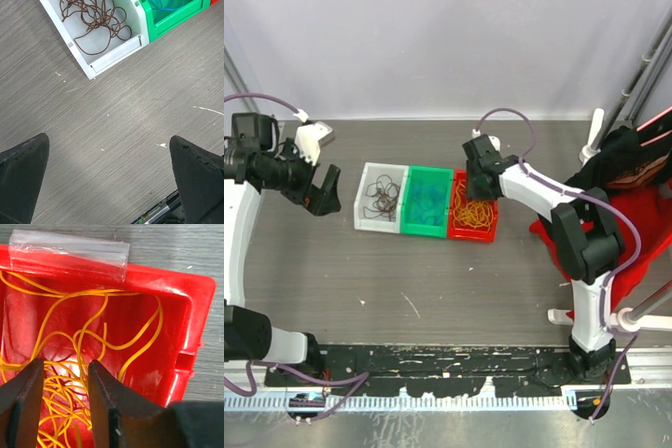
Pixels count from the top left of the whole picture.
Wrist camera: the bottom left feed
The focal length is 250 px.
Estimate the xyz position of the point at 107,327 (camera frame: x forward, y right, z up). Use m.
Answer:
(0.180, -0.004, 0.006)

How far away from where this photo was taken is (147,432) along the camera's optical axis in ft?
0.154

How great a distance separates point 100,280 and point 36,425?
0.067 metres

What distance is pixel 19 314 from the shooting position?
174mm

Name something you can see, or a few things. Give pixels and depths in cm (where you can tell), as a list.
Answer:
- clear plastic strip (70, 250)
- red bin (197, 308): 10.4 cm

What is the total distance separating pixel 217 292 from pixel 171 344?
0.089 m

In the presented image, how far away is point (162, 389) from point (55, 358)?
0.309 ft

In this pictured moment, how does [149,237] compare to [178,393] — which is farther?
[149,237]

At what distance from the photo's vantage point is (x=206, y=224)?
0.553 feet

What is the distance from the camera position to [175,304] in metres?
0.112

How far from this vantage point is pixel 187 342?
0.108m

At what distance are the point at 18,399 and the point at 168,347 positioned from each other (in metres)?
0.068

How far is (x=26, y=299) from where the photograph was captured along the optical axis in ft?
0.562

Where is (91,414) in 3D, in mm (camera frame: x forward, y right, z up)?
(114, -10, -36)

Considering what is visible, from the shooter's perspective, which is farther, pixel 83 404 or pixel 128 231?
pixel 83 404

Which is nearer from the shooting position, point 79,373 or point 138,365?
point 138,365

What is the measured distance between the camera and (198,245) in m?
0.172

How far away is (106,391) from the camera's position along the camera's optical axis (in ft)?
0.305
